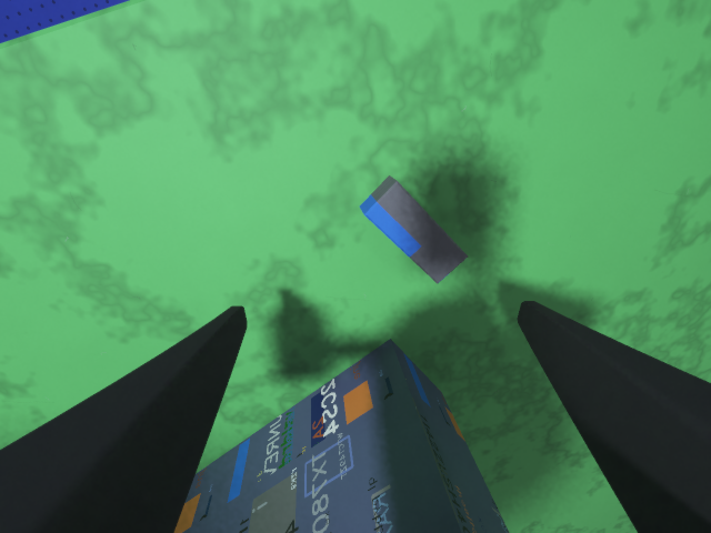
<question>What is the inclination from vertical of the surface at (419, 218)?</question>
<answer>89°</answer>
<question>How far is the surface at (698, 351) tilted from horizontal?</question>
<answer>0°</answer>
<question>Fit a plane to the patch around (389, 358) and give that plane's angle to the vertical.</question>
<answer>0°</answer>
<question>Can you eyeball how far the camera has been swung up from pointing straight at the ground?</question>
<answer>26°</answer>
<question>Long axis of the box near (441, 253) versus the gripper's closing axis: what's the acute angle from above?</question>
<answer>45°</answer>
